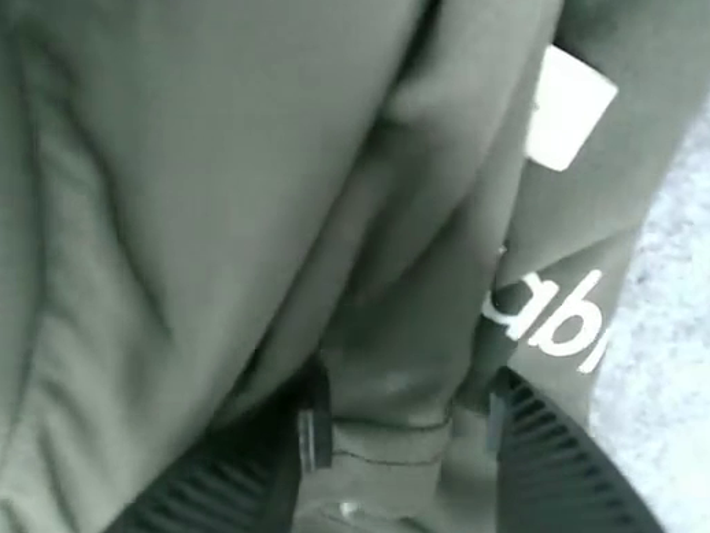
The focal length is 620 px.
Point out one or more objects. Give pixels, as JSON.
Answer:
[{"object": "olive shirt", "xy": [200, 200]}]

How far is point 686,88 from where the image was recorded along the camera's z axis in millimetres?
97

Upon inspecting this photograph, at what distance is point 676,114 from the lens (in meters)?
0.099

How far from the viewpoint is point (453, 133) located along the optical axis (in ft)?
0.299

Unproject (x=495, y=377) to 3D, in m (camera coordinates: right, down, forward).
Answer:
(0.028, 0.022, 0.121)

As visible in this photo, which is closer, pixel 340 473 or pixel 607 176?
pixel 607 176

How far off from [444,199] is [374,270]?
0.059ft

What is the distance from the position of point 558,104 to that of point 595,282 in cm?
3.5

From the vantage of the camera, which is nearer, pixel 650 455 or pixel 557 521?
pixel 557 521

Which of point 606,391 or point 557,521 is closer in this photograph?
point 557,521

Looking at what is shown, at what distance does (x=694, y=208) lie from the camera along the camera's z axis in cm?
12.1

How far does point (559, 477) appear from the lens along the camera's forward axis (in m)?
0.094

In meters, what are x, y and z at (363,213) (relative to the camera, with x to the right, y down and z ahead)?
(0.001, -0.009, 0.099)

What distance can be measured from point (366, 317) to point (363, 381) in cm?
1.4

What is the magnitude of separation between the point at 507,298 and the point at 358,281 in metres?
0.028

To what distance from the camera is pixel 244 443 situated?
105mm

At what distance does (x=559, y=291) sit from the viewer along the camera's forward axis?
0.113 metres

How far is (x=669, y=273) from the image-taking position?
5.00 inches
